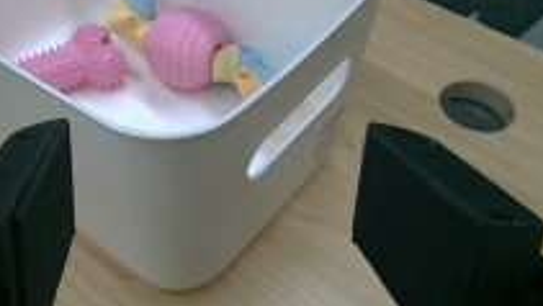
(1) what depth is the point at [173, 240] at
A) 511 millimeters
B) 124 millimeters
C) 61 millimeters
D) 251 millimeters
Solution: D)
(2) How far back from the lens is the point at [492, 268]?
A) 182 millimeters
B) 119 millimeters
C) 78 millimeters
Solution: C)
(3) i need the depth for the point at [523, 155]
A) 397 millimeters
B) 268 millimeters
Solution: A)
